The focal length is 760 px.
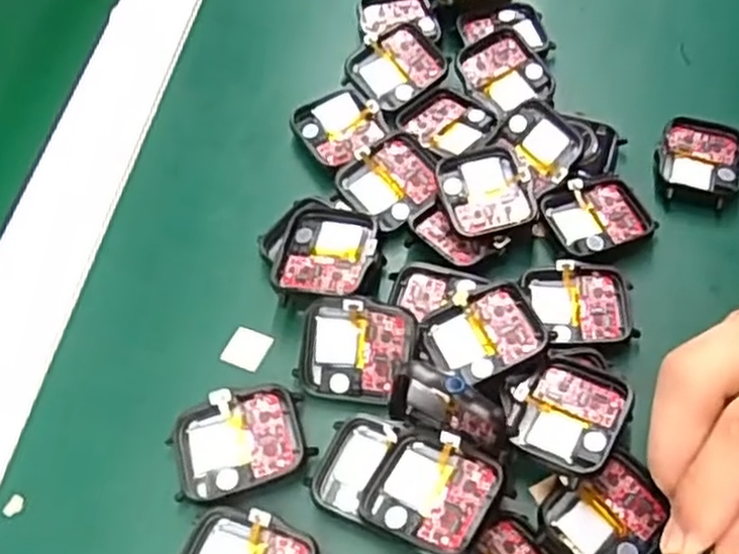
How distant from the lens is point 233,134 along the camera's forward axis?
37.8 cm

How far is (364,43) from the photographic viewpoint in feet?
1.221

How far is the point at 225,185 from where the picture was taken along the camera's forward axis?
360 mm

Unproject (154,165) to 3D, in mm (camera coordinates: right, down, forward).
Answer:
(-93, -49, 356)

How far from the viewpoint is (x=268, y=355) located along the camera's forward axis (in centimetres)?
30.4

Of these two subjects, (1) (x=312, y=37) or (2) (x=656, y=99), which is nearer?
(2) (x=656, y=99)

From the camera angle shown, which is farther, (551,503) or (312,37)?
(312,37)

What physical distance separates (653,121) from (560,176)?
2.48 inches

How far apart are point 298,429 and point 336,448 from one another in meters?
0.017

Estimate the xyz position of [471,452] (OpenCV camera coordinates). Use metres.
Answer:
(0.035, 0.059, 0.250)

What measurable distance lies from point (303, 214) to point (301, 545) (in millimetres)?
132

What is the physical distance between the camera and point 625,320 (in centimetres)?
28.9

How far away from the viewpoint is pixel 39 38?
2.690 feet

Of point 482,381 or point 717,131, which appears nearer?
point 482,381

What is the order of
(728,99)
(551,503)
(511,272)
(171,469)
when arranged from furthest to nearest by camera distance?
(728,99) > (511,272) > (171,469) > (551,503)

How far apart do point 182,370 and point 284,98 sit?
15.3 centimetres

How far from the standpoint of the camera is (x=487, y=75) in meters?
0.362

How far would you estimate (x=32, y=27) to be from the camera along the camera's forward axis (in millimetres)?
807

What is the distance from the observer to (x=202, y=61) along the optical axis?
0.404 meters

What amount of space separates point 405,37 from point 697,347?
0.225 metres

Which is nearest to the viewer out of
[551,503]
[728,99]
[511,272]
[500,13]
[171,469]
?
[551,503]

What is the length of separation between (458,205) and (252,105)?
0.130m

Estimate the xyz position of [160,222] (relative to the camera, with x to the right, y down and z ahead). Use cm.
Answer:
(-8.7, -2.3, 34.0)
